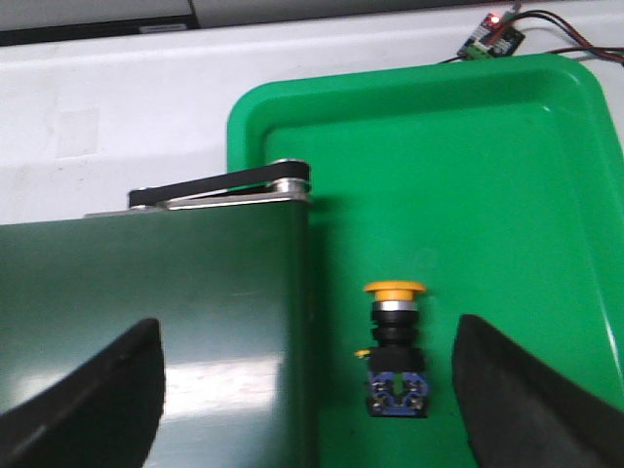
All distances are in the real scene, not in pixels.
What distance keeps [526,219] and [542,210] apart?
0.014 m

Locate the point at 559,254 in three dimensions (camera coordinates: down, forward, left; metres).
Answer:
(0.022, 0.326, -0.168)

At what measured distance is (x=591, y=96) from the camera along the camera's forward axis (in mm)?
336

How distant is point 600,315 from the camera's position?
0.311 meters

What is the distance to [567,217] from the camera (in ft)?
1.097

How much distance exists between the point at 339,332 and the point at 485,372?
213 millimetres

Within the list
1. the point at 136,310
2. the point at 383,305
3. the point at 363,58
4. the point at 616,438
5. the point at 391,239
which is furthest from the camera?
the point at 363,58

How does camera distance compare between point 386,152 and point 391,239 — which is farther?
point 386,152

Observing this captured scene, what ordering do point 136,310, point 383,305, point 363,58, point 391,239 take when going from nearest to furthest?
point 136,310
point 383,305
point 391,239
point 363,58

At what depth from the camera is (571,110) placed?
346 millimetres

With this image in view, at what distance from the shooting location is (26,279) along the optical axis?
267 millimetres

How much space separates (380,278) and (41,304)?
20.4 cm

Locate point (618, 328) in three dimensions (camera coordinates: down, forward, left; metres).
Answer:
(0.066, 0.303, -0.194)

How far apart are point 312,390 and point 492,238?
16.9 centimetres

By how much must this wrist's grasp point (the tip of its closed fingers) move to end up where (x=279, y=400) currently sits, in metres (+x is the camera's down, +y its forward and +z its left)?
(0.057, 0.125, 0.018)

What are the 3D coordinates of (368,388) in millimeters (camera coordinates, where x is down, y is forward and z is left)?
(95, 278, -34)

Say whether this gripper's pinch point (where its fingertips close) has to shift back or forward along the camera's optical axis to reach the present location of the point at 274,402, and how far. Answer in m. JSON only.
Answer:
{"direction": "forward", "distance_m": 0.125}

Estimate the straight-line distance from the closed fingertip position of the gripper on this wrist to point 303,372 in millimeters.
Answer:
138

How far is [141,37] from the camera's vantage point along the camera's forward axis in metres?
0.406

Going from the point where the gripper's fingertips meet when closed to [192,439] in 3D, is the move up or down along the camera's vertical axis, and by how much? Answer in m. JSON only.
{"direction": "down", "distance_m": 0.074}

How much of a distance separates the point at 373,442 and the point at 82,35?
39.4 centimetres

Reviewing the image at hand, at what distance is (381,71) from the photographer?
13.73 inches

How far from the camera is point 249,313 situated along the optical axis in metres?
0.257

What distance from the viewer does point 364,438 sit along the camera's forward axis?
0.293m

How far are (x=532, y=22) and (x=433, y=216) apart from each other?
190 mm

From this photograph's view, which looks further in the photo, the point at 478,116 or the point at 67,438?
the point at 478,116

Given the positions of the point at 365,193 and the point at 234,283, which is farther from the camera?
the point at 365,193
